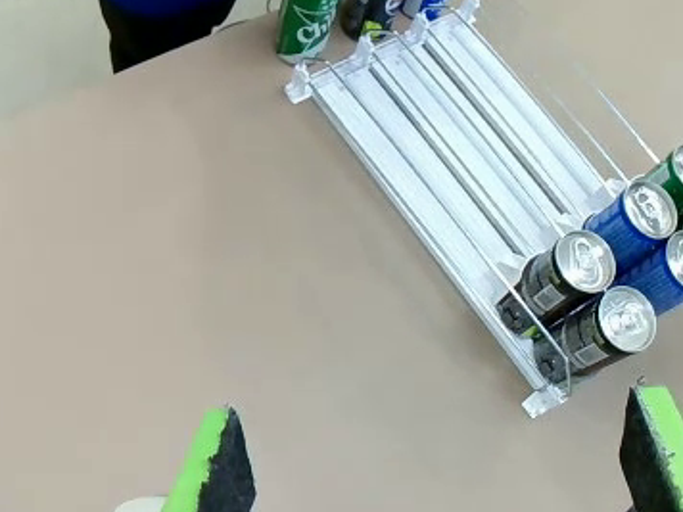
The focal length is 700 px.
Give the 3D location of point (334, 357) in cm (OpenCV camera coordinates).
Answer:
(-0.6, 8.3, 56.5)

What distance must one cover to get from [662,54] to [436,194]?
414 mm

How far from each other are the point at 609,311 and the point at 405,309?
0.581 ft

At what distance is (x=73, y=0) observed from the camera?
5.534 feet

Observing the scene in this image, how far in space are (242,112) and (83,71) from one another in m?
1.175

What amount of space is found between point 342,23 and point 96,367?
0.416 meters

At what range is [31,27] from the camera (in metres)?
1.628

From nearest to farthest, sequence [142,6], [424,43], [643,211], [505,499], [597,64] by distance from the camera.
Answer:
[643,211], [505,499], [424,43], [597,64], [142,6]

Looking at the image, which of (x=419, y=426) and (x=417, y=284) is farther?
(x=417, y=284)

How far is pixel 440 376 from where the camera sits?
578mm

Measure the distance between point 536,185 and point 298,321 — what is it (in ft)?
0.906

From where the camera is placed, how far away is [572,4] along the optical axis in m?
0.791

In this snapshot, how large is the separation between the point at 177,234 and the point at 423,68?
12.00 inches

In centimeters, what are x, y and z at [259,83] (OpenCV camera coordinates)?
(-7.9, -16.4, 64.7)

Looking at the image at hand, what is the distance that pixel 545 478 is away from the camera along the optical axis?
56.2cm

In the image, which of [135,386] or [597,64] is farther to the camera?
[597,64]

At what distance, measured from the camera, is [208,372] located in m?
0.539

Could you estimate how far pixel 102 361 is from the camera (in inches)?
20.59

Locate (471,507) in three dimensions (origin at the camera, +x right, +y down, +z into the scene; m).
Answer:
(0.104, 0.208, 0.541)

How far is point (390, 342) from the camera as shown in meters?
0.581

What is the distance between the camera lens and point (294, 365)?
0.556 meters

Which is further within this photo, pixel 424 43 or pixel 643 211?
pixel 424 43

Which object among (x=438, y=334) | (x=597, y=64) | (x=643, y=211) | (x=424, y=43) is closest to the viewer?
(x=643, y=211)
